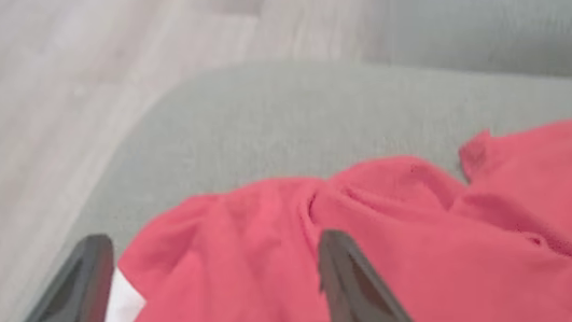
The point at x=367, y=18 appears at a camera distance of 1188 millimeters.
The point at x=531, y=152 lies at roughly 262 millimeters from the camera.
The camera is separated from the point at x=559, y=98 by 351 millimeters.
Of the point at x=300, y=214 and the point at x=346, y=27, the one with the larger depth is the point at x=346, y=27.
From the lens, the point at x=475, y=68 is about 544 millimeters away.
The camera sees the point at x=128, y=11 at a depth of 1204 millimeters.
